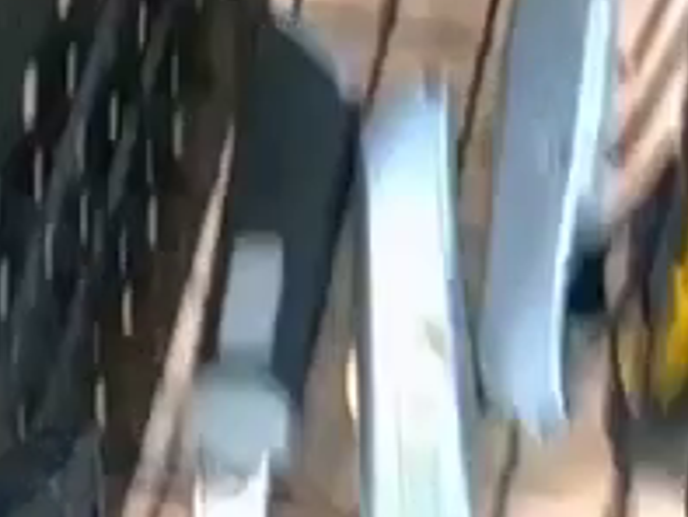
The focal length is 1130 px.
Given pixel column 148, row 232 and pixel column 619, row 277, return the one farther from the camera.
Pixel column 148, row 232 is the farther one.
What's the range from the camera to pixel column 406, row 148 (cm)? Roughly is fine.
About 30cm from the camera.
How far does the camera sit from pixel column 312, row 508 (cm)? Roughly is fine.
Approximately 33cm.
If I drew a straight line from pixel column 619, row 277 to pixel column 148, row 232, how long would it be (cm)? Roughly is fine.
Close to 12cm.
What depth does the camera see pixel column 557, row 218 at (cm)? Roughly is fine.
About 29cm from the camera.
How far from pixel column 557, row 218 is pixel column 330, row 473 (cm)? Roughly is fine.
~10cm
